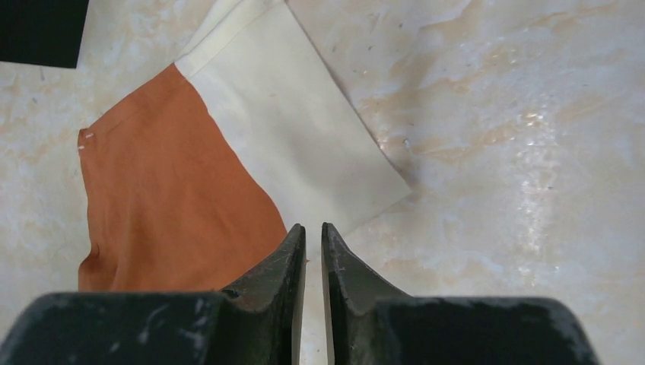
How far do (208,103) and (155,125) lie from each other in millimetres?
48

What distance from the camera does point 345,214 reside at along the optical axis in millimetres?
196

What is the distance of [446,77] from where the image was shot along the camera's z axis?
6.34 inches

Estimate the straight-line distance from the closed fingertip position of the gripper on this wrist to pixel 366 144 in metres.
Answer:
0.061

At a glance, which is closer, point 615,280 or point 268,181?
point 615,280

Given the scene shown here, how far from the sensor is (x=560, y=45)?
5.60 inches

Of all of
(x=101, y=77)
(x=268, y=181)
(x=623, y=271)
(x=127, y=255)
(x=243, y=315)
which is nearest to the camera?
(x=243, y=315)

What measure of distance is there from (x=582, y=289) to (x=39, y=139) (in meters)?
0.404

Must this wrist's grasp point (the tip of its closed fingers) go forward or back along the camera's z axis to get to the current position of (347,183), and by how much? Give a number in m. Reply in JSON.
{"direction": "forward", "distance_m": 0.042}

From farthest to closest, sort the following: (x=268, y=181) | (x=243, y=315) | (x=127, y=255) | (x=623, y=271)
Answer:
(x=127, y=255) > (x=268, y=181) > (x=623, y=271) > (x=243, y=315)

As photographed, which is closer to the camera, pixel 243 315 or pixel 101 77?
pixel 243 315

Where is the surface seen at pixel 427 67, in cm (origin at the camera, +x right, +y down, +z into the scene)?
(5.2, -5.8, 16.3)

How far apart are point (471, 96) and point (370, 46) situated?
57 mm

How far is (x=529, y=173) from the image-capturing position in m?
0.157

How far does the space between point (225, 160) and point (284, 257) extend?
13.1 centimetres

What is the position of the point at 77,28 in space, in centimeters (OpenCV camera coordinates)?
(-17.6, -11.2, 23.4)

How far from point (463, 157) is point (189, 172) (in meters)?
0.175

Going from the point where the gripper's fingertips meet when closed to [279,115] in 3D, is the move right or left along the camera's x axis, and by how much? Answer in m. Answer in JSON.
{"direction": "left", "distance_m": 0.022}

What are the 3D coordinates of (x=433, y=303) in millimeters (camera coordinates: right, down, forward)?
(11, 12, 33)

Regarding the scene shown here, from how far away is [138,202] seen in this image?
0.252 meters

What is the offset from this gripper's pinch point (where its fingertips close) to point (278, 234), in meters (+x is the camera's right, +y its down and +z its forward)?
(-0.025, 0.012, 0.063)

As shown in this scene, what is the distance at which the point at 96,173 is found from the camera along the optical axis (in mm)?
264

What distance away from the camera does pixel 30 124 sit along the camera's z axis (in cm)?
28.2

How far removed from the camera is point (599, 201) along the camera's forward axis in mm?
149

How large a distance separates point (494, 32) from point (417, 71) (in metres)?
0.037

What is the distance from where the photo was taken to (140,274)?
0.868 ft

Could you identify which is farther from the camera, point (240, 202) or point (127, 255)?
point (127, 255)
